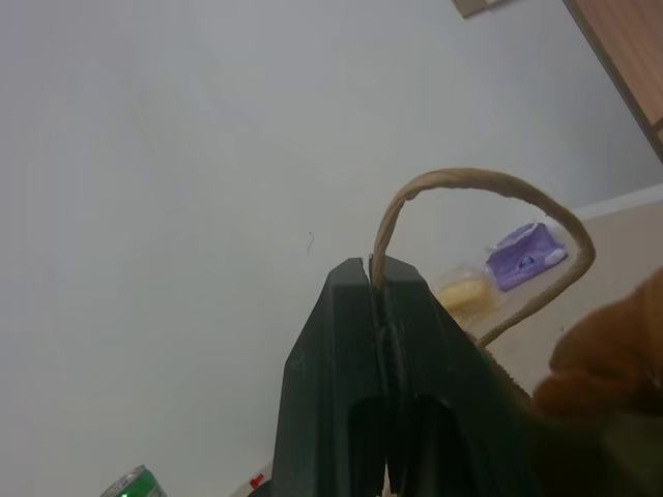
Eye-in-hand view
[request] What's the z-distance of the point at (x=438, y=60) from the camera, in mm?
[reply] 854mm.
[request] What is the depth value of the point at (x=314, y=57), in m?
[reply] Close to 0.79m.
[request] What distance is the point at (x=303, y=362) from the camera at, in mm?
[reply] The point at (x=303, y=362) sits about 68mm away.
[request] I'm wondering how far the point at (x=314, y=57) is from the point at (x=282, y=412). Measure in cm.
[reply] Somewhere around 83cm.
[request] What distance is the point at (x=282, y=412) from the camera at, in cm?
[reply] 6cm or so.
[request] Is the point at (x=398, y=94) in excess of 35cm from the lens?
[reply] Yes
